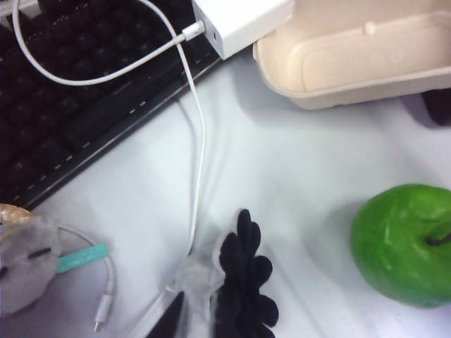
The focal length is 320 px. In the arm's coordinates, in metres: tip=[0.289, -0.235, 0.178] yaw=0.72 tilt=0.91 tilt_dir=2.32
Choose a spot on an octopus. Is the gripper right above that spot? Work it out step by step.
Octopus: at (243, 289)
Where the gripper would land: (223, 302)
Error right in the image ≈ 0.014 m
Error up in the image ≈ 0.008 m
Image right, in the arm's axes = (cos(yaw), sin(yaw)) = (cos(0.72), sin(0.72)) = (0.752, 0.659)
Image up, in the arm's axes = (-sin(yaw), cos(yaw)) = (-0.659, 0.752)
Move = error right × image right + error up × image up = 0.014 × (0.752, 0.659) + 0.008 × (-0.659, 0.752) = (0.005, 0.015) m
New position = tip + move = (0.289, -0.235) + (0.005, 0.015) = (0.294, -0.220) m
Length of the move = √(0.005² + 0.015²) = 0.016 m
Lined up (within 0.02 m)? 0.016 < 0.02, so yes
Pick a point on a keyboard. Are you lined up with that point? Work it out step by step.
Keyboard: at (70, 113)
Where the gripper would land: (223, 302)
Error right in the image ≈ -0.118 m
Error up in the image ≈ 0.130 m
Image right, in the arm's axes = (cos(yaw), sin(yaw)) = (cos(0.72), sin(0.72)) = (0.752, 0.659)
Image up, in the arm's axes = (-sin(yaw), cos(yaw)) = (-0.659, 0.752)
Move = error right × image right + error up × image up = -0.118 × (0.752, 0.659) + 0.130 × (-0.659, 0.752) = (-0.174, 0.020) m
New position = tip + move = (0.289, -0.235) + (-0.174, 0.020) = (0.115, -0.215) m
Length of the move = √((-0.174)² + 0.020²) = 0.175 m
Lined up (within 0.02 m)? 0.175 ≥ 0.02, so no
